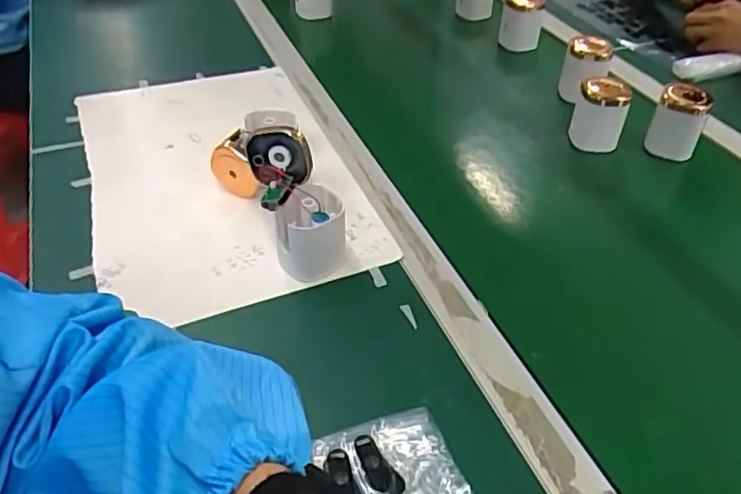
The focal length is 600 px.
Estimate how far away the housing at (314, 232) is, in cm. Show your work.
Edge pixels: (309, 182), (309, 282)
Real span ≈ 8.7 cm
Span in pixels = 282 − 182 = 100 px
Depth = focal length × real span / span in pixels = 600 × 8.7 / 100 = 52.2 cm
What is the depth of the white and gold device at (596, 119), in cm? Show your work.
Edge pixels: (611, 76), (588, 153)
Real span ≈ 9.4 cm
Span in pixels = √((611 − 588)² + (153 − 76)²) = 80 px
Depth = focal length × real span / span in pixels = 600 × 9.4 / 80 = 70.5 cm
